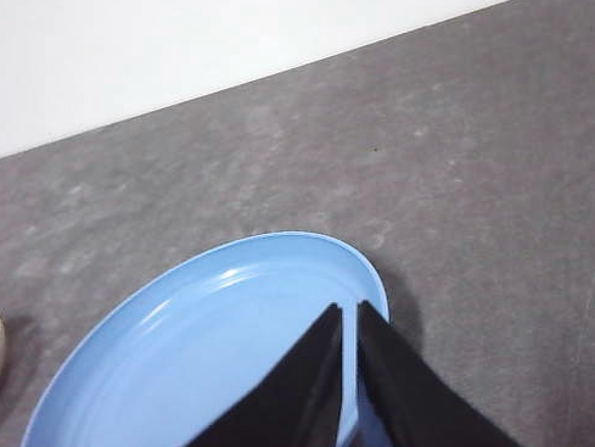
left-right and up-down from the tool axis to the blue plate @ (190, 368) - left by 0.089 m / down by 0.136 m
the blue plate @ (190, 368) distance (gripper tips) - 0.222 m
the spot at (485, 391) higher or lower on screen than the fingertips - lower
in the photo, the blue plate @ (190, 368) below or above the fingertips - below
